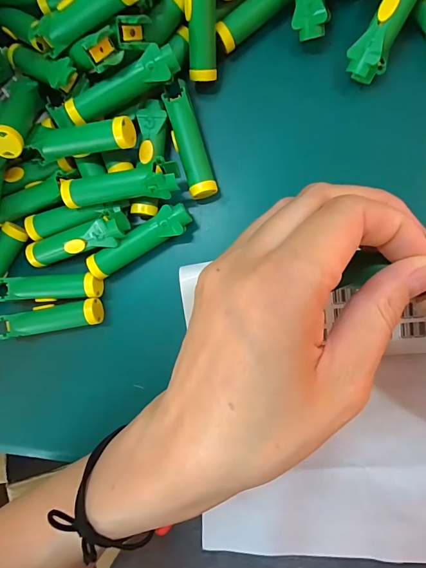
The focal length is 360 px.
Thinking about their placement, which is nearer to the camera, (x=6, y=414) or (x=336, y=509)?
(x=336, y=509)

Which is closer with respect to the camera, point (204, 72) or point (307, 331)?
point (307, 331)

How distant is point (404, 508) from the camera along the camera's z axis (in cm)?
24.2

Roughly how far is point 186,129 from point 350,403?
20.7 cm

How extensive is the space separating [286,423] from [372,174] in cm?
22.1

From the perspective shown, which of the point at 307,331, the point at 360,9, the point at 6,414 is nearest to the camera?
the point at 307,331

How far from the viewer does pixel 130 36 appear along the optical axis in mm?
235

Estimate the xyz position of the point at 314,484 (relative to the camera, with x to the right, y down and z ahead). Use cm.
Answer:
(7.1, 14.1, 25.7)

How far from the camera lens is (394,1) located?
21.8 cm

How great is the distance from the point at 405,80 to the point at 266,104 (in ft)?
0.308

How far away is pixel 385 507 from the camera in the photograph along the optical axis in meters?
0.246

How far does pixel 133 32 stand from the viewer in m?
0.235

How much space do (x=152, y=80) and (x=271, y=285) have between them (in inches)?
7.70

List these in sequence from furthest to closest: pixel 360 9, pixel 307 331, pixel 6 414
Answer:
pixel 6 414 > pixel 360 9 > pixel 307 331

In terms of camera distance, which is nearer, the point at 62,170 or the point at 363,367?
the point at 363,367

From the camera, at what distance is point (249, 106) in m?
0.275

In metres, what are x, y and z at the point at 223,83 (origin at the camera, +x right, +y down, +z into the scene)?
(0.008, -0.149, 0.271)

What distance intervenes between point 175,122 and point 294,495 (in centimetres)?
27.7

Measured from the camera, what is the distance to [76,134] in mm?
264

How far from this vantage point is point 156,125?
0.846 feet

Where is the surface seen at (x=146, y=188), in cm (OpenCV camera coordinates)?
(-4.4, -6.3, 24.0)

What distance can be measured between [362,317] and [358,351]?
1.3 centimetres

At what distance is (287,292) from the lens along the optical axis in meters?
0.108
